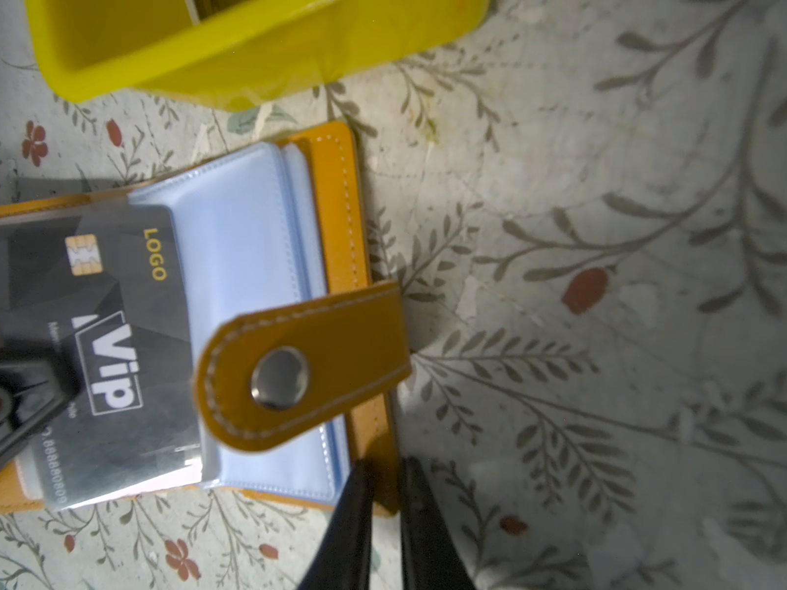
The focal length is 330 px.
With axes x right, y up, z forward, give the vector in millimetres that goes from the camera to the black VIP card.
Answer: (-97, 4, 103)
